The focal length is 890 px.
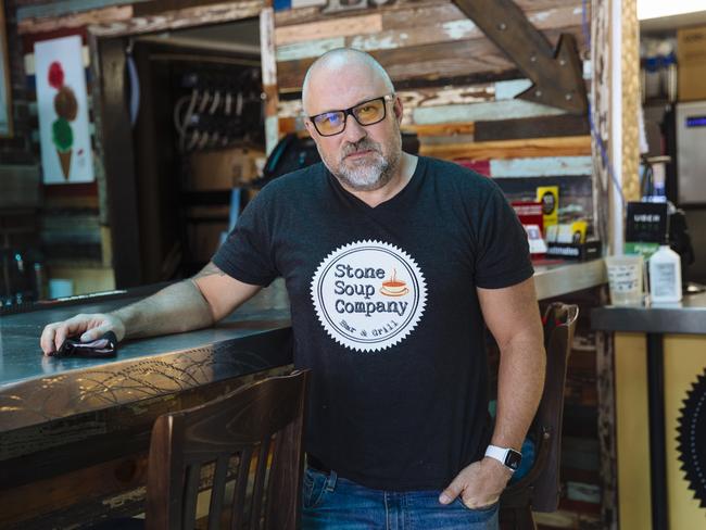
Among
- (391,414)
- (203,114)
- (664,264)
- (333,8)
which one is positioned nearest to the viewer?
(391,414)

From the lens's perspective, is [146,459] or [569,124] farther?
[569,124]

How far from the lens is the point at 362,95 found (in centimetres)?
180

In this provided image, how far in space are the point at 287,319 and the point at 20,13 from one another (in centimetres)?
382

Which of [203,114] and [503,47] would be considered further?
[203,114]

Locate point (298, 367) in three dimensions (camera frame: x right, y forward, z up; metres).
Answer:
(-0.12, 1.90, -0.22)

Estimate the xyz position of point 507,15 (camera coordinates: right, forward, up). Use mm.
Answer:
(619, 3537, 996)

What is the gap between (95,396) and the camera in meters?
1.46

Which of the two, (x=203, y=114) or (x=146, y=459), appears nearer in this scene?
(x=146, y=459)

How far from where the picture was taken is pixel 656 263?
124 inches

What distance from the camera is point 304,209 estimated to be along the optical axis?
1888 millimetres

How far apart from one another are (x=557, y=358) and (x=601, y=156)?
1627 millimetres

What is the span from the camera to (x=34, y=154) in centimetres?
519

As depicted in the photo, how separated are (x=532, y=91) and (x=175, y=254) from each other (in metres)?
3.30

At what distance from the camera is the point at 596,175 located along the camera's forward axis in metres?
3.49

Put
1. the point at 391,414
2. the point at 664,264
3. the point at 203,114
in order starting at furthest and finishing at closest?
1. the point at 203,114
2. the point at 664,264
3. the point at 391,414

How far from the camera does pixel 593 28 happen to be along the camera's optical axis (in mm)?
3428

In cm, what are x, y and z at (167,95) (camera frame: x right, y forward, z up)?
(-130, 623, 120)

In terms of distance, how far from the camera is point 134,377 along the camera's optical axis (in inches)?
60.6

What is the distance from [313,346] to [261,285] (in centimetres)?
25

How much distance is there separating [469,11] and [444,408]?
2250mm

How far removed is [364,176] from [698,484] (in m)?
2.03

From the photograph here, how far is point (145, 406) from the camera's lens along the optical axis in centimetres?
206
